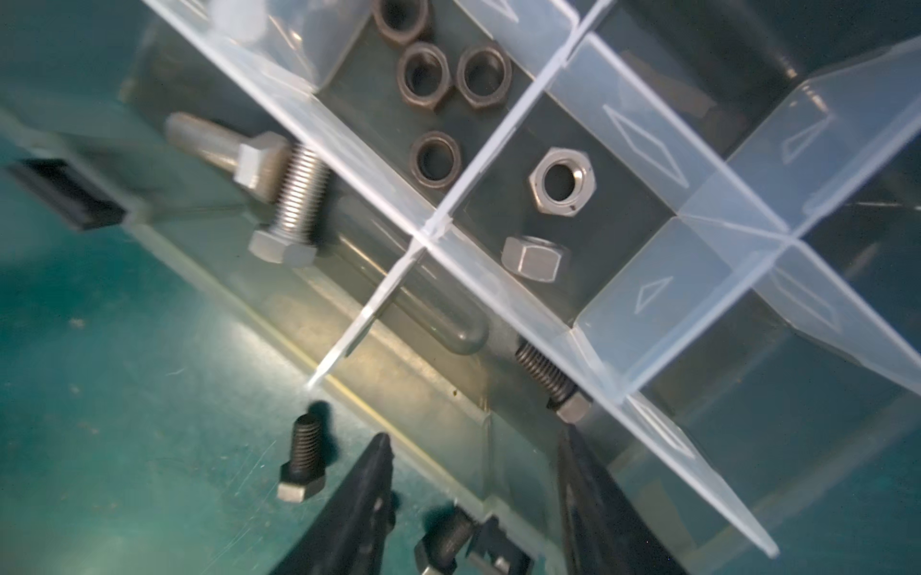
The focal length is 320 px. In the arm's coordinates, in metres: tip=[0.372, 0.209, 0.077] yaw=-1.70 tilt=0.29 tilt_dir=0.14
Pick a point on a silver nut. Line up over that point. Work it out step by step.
Silver nut: pixel (571, 202)
Spot straight below the gripper: (470, 364)
Offset right in the picture ≈ 0.038 m
Offset up in the picture ≈ 0.071 m
Picture right, in the arm's axes = (cos(yaw), sin(yaw)) = (cos(-1.70), sin(-1.70)) = (-0.129, -0.992)
Picture up, in the arm's axes = (-sin(yaw), cos(yaw)) = (0.992, -0.129)
Move = offset right × picture right + offset up × picture up = 0.038 × (-0.129, -0.992) + 0.071 × (0.992, -0.129) = (0.066, -0.047) m
New position = tip + move = (0.372, 0.209) + (0.066, -0.047) = (0.438, 0.162) m
Length of the move = √(0.066² + (-0.047)²) = 0.081 m
Already lined up (within 0.02 m)? 0.081 ≥ 0.02, so no
